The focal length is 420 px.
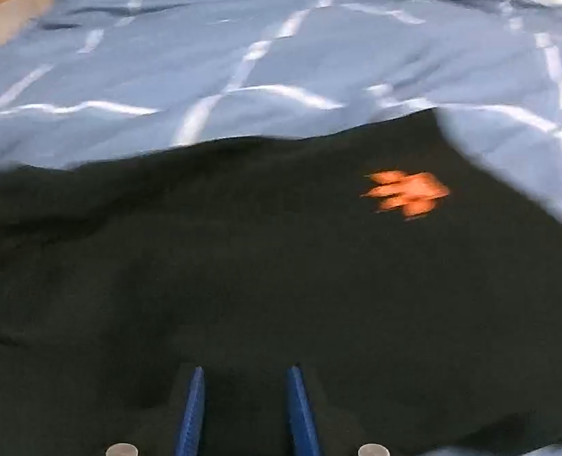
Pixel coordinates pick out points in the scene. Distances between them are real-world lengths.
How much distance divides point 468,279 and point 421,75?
237mm

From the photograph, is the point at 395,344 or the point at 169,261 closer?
the point at 395,344

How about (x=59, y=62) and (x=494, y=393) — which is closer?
(x=494, y=393)

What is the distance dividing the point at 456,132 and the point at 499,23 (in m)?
0.388

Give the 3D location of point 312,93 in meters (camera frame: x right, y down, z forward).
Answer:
(0.028, -0.112, 0.341)

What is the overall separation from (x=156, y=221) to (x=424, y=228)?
138mm

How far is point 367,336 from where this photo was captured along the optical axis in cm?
16.0

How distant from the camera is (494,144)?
287 mm

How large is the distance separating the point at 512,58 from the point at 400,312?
1.202ft

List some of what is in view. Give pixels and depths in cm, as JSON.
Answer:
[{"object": "black pants", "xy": [253, 281], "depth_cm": 18.3}, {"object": "blue checked bed cover", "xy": [308, 61], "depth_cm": 37.9}]

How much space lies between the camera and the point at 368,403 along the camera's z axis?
0.137 m

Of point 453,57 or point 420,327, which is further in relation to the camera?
point 453,57

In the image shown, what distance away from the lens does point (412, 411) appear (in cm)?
13.2

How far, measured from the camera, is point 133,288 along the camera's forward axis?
17.8cm

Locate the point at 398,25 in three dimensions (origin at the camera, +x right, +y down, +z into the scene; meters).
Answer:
(0.145, -0.244, 0.456)

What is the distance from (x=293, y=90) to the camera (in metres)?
0.342

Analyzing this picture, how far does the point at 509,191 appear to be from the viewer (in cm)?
23.3

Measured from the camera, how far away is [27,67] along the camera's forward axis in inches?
20.50
